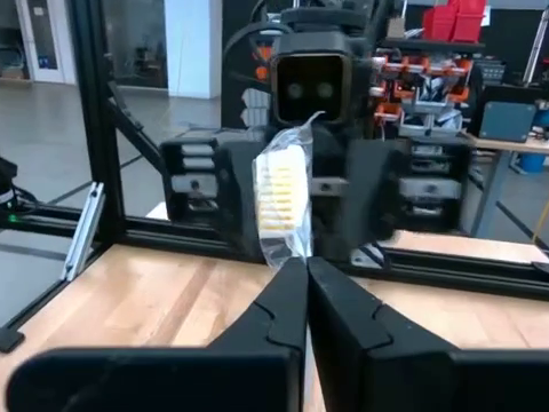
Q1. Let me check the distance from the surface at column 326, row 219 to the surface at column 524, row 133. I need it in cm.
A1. 213.0 centimetres

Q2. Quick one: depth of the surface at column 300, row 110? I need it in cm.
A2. 22.9 centimetres

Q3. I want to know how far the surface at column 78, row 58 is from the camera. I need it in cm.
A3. 49.9 centimetres

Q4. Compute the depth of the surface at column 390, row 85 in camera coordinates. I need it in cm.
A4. 198.4 centimetres

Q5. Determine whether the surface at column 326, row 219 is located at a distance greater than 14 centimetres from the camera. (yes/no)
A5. yes

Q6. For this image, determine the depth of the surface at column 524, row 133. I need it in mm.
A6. 1899 millimetres

